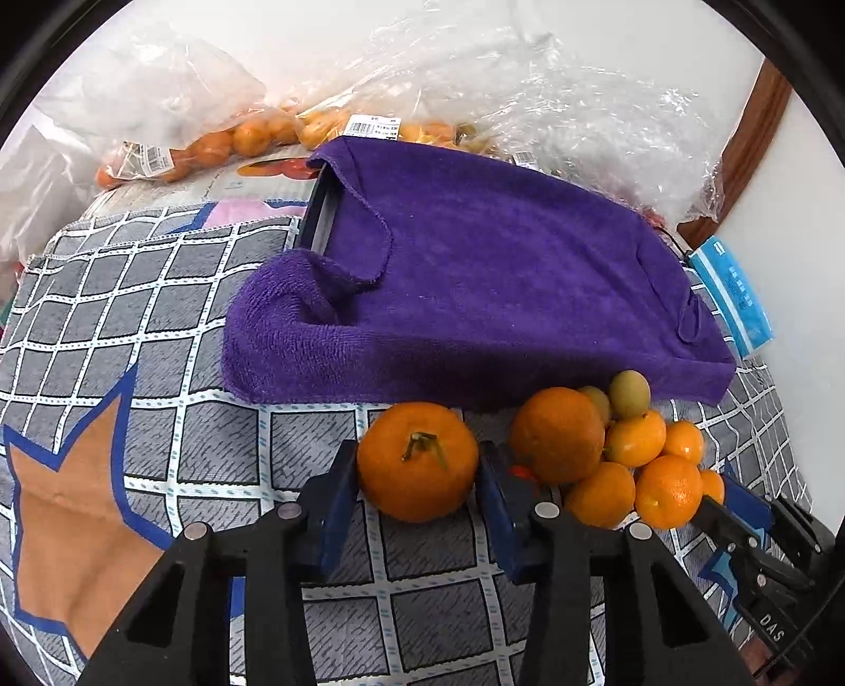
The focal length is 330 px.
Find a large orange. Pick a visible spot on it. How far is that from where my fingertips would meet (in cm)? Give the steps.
Where the fingertips would meet: pixel (416, 451), depth: about 13.1 cm
Large orange: pixel (418, 453), depth: about 9.5 cm
Forward = object depth - fingertip depth = 9.5 - 13.1 = -3.6 cm
Right of the fingertips: about 0.1 cm
Down from the fingertips: about -0.9 cm
Straight-line distance = sqrt(forward^2 + right^2 + down^2) = sqrt((-3.6)^2 + 0.1^2 + (-0.9)^2) = 3.7 cm
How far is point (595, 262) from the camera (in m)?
0.23
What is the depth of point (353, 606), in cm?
9.0
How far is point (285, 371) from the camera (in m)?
0.12
